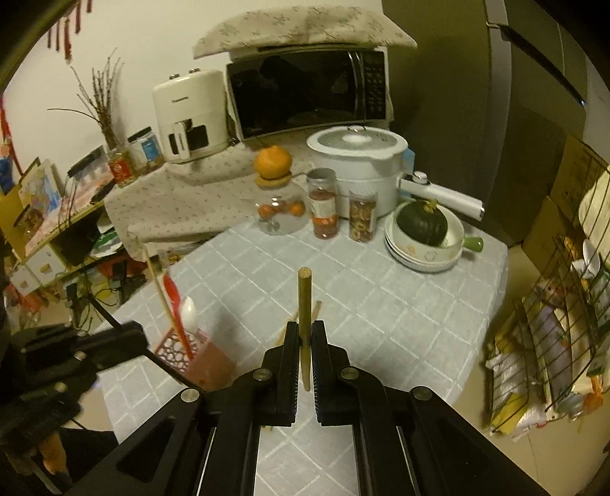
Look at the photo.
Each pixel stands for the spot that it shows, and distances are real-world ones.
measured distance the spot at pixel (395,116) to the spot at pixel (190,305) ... 97.2 cm
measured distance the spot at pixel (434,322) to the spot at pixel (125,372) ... 59.8 cm
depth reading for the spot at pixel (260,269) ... 48.5 cm
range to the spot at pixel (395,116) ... 76.2 cm
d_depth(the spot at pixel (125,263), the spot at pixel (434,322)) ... 43.8 cm
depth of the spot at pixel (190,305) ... 27.5 cm
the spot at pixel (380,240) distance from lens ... 50.4 cm
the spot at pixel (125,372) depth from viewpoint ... 33.4 cm
